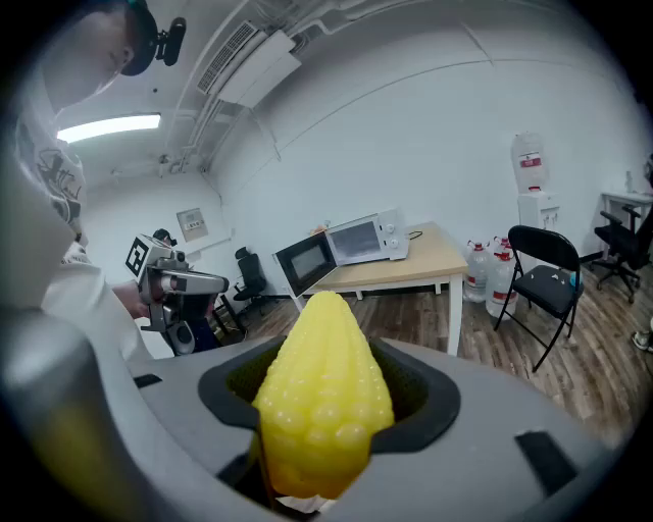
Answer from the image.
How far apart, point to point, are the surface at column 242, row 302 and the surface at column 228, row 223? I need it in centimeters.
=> 160.5 centimeters
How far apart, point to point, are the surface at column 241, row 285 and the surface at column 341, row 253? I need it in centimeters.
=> 265.6 centimeters
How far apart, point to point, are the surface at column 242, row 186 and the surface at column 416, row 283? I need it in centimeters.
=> 280.1 centimeters
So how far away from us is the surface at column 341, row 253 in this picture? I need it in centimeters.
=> 96.5 centimeters
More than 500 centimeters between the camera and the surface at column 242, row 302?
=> no
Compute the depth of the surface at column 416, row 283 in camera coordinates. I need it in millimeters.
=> 574 millimeters
